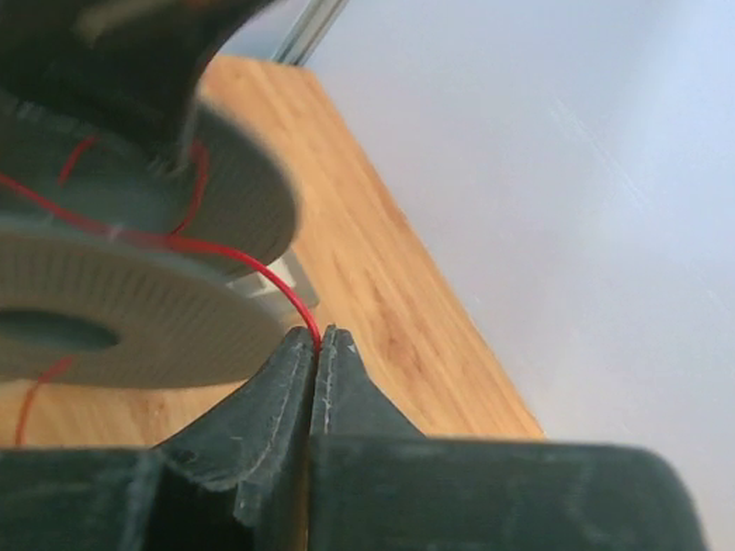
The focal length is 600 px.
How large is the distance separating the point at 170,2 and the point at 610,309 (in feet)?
1.980

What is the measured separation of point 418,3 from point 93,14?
68.6 centimetres

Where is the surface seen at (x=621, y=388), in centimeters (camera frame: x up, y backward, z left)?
(-11.9, -64.9, -26.7)

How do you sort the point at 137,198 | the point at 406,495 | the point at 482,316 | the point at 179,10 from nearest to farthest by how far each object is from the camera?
the point at 406,495, the point at 179,10, the point at 137,198, the point at 482,316

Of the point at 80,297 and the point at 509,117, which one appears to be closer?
the point at 80,297

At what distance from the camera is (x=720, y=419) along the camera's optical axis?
1.947 ft

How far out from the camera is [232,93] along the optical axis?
71.5 cm

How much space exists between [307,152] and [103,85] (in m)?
0.573

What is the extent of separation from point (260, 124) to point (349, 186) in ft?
0.432

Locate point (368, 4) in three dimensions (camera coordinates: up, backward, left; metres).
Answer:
(0.358, -0.794, -0.001)

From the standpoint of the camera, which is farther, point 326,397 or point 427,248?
point 427,248

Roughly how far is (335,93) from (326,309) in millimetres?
383

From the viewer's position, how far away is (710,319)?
23.19 inches

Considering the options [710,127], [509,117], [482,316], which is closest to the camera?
[710,127]

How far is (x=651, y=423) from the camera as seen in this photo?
0.634 metres

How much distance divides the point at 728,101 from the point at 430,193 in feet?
1.078

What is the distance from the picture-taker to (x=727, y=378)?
586 mm

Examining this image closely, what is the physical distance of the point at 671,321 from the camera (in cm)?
61.1

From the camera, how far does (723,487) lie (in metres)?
0.599

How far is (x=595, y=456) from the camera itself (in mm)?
35

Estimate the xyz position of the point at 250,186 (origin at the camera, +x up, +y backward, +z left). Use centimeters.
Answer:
(3.8, -25.4, 5.0)

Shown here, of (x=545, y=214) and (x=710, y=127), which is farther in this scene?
(x=545, y=214)

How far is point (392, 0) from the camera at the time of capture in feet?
2.525
